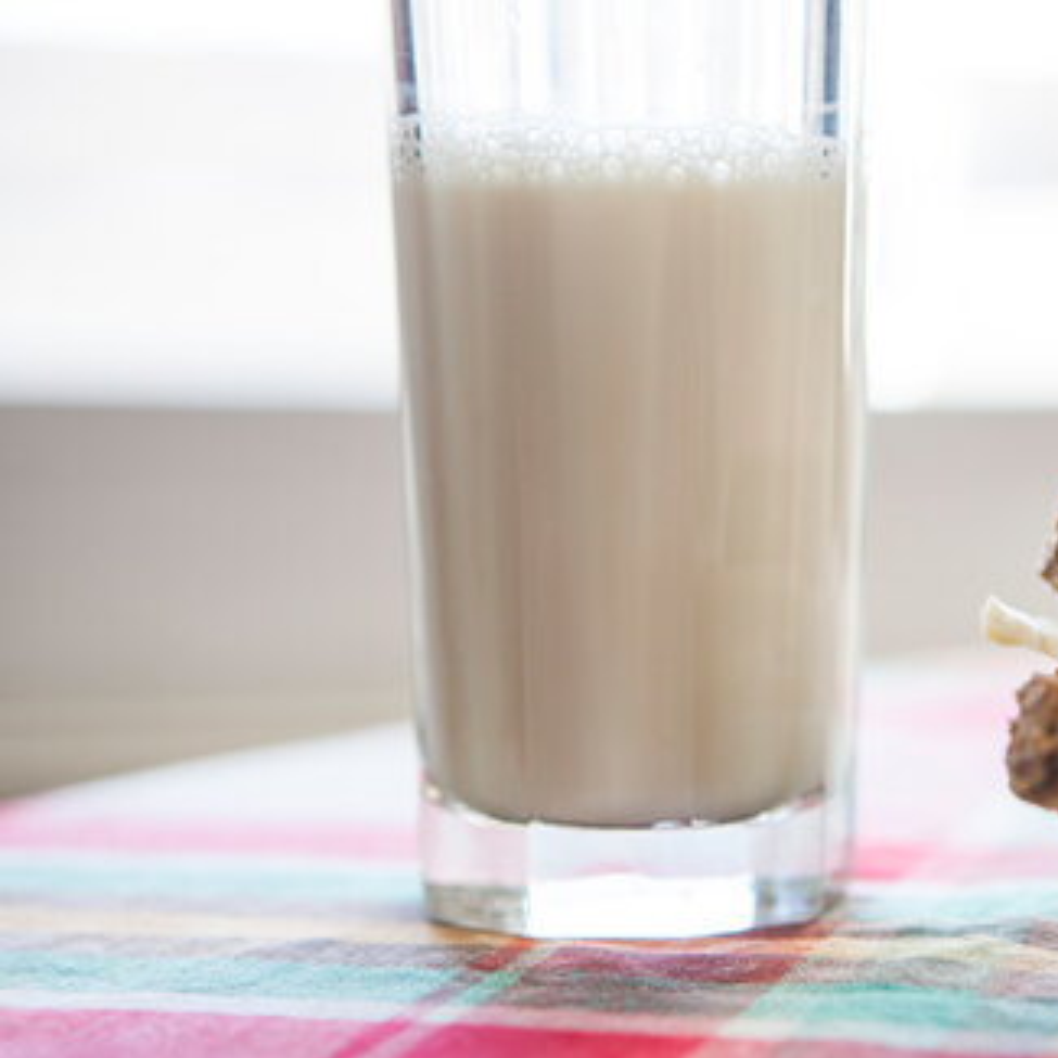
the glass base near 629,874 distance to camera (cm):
42.5
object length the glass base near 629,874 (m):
0.062
